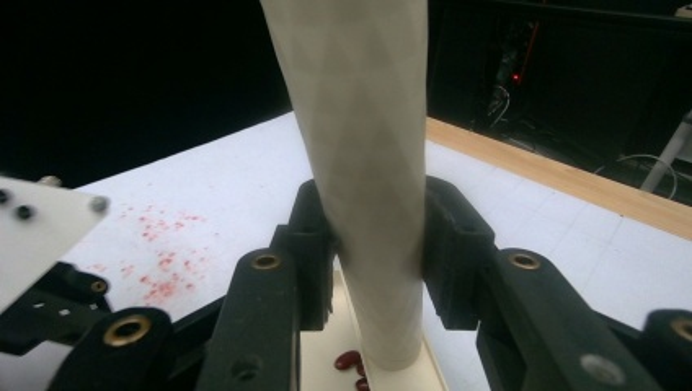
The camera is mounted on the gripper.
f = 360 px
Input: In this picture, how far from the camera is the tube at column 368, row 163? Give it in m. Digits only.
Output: 0.067
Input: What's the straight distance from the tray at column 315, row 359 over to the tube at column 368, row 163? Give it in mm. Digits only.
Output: 176
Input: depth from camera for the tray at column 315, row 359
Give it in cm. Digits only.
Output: 20.8
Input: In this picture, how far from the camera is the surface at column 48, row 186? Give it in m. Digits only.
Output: 0.114
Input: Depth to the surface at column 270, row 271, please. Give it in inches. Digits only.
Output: 2.7
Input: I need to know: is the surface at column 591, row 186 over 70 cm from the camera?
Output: No
